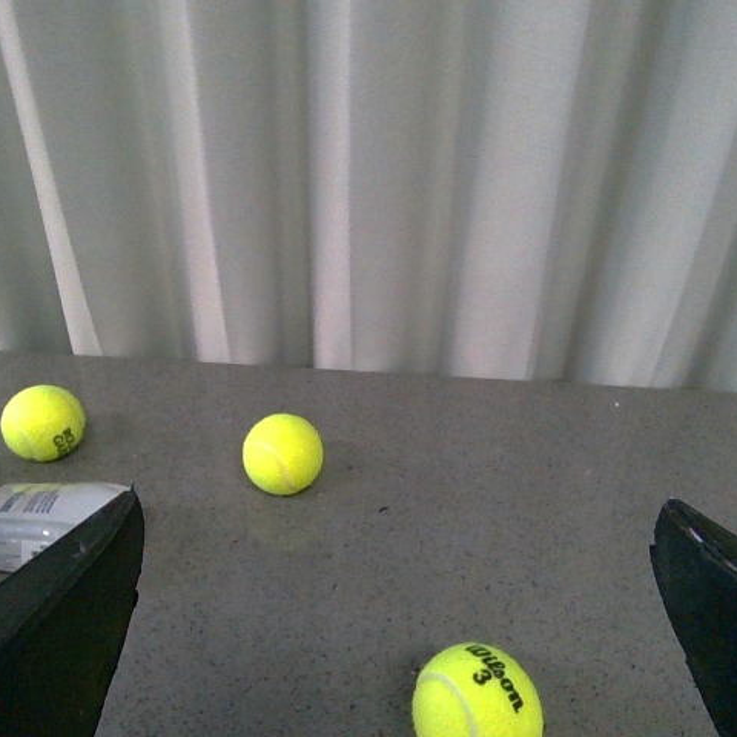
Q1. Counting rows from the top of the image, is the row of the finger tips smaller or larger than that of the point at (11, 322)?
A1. The row number is larger for the finger tips.

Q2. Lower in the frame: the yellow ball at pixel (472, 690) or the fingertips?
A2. The yellow ball at pixel (472, 690) is lower in the frame.

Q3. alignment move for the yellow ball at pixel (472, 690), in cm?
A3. To aim the arm at the yellow ball at pixel (472, 690), jog it 5.8 cm to the right and 21.8 cm down.

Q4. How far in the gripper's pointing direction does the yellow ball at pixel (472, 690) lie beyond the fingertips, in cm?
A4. Counting only the direction the gripper points, the yellow ball at pixel (472, 690) is ahead of the jaw tips by 10.9 cm.

